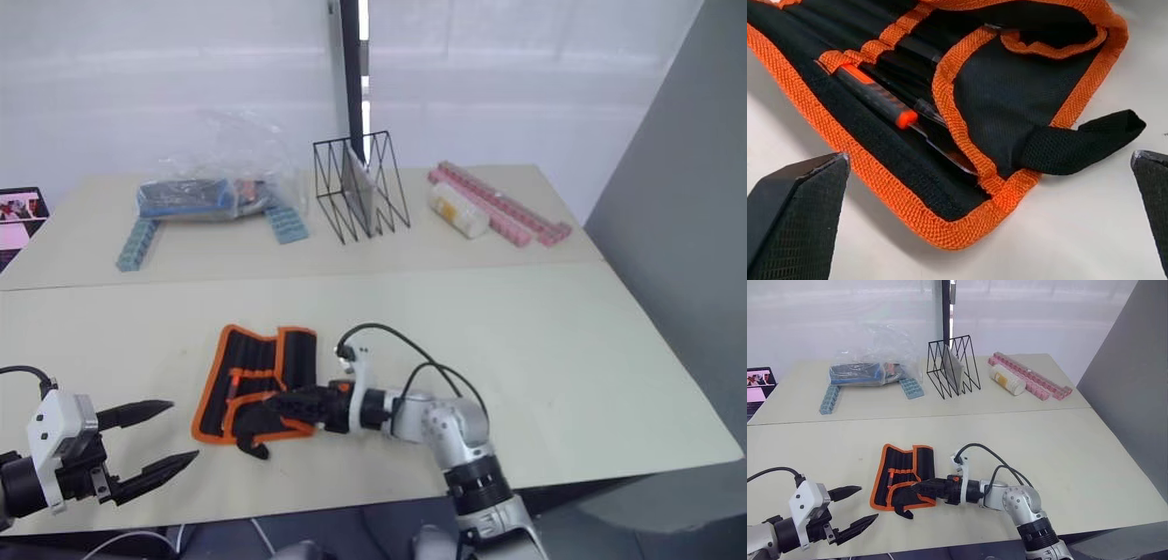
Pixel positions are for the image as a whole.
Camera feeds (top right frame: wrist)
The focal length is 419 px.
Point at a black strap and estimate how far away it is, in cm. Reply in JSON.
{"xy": [1079, 141], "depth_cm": 17.0}
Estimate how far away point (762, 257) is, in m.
0.061
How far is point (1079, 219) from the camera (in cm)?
15.2
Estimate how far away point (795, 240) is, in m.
0.070
